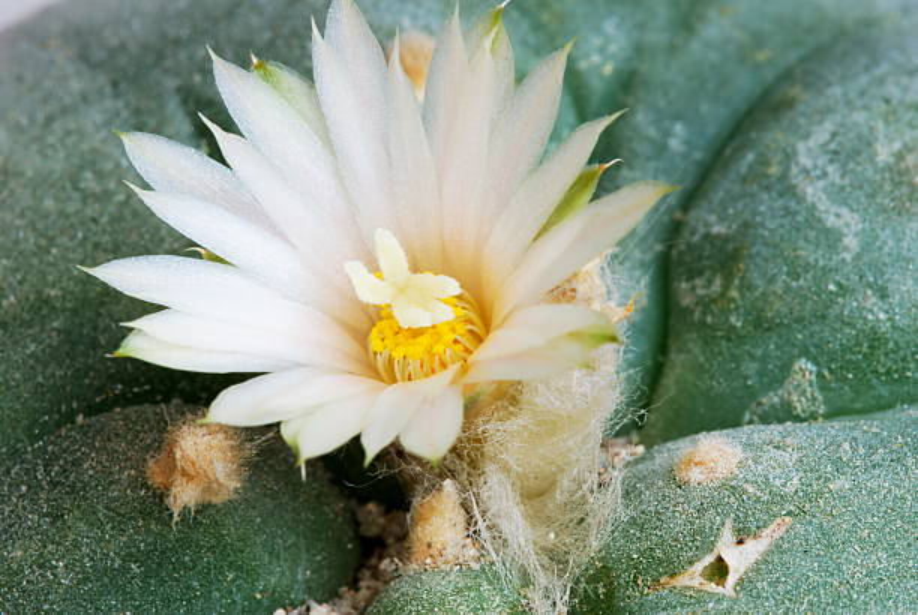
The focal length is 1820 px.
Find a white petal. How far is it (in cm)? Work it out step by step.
Location: (218, 296)
Opposite edges: (89, 269), (362, 341)
Apparent size = √((362 − 89)² + (341 − 269)²) = 282 px
True size ≈ 1.0 cm
Depth = focal length × true size / apparent size = 1820 × 1.0 / 282 = 6.5 cm
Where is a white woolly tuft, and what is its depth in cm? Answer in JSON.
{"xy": [543, 480], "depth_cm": 7.2}
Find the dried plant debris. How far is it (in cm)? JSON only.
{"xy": [726, 561], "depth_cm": 6.4}
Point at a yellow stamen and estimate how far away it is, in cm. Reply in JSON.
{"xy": [425, 342], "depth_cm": 7.0}
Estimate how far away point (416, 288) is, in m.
0.068
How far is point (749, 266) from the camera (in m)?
0.079
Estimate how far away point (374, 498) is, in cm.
7.9
